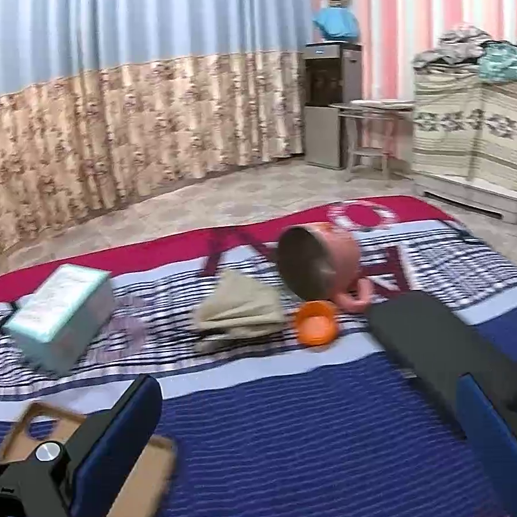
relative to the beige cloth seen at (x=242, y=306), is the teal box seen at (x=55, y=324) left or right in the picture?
Left.
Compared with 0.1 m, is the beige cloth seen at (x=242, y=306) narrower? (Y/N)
Y.
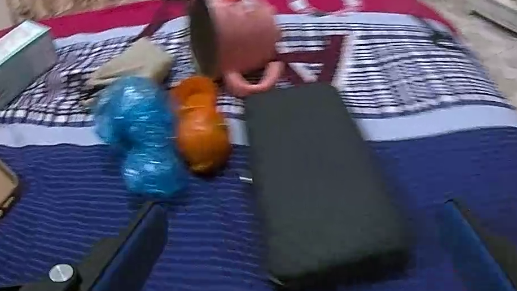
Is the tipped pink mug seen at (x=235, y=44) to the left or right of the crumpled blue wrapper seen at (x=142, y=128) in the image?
Right.
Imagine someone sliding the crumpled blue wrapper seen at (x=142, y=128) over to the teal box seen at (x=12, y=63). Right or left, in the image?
Left.
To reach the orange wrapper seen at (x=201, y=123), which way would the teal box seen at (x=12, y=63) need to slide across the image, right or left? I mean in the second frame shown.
Right.
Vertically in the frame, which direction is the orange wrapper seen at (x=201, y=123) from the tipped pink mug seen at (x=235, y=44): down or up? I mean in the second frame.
Down.
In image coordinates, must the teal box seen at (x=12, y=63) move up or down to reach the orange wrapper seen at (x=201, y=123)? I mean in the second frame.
Down.
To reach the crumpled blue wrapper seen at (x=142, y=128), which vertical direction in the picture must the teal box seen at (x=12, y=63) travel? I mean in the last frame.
Down.
